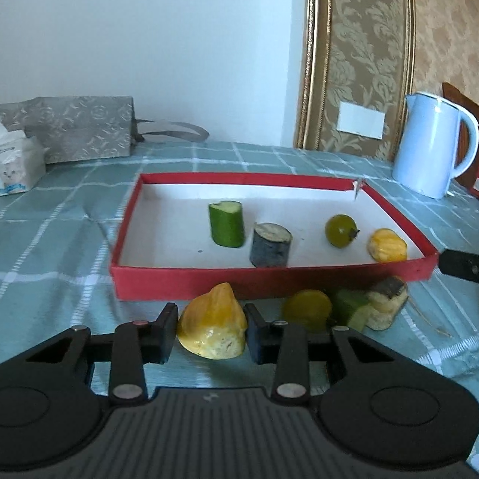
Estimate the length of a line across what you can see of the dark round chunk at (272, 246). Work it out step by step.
Actual size ≈ 3.3 cm
Edge pixels: (251, 243), (289, 249)
Apparent size = √((289 − 251)² + (249 − 243)²) = 38 px
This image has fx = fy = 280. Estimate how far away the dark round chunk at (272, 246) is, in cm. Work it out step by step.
Depth = focal length × actual size / apparent size = 280 × 3.3 / 38 = 24.3 cm
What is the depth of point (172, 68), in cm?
66.0
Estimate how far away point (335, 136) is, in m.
0.715
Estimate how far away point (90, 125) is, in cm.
45.5
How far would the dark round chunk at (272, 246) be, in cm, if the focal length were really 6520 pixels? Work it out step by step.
Depth = focal length × actual size / apparent size = 6520 × 3.3 / 38 = 566.2 cm
